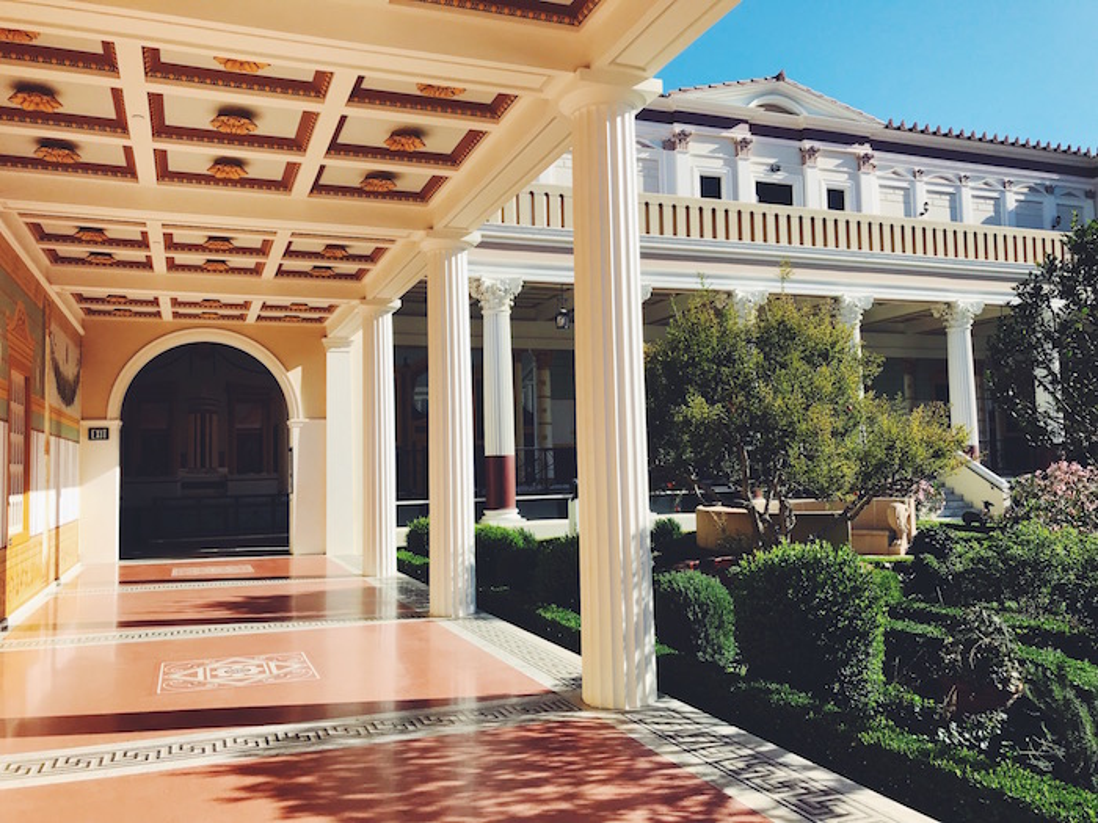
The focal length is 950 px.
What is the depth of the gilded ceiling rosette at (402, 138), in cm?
728.9
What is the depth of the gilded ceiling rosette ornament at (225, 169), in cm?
800.8
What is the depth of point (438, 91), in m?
6.441
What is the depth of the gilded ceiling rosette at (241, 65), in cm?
585.5
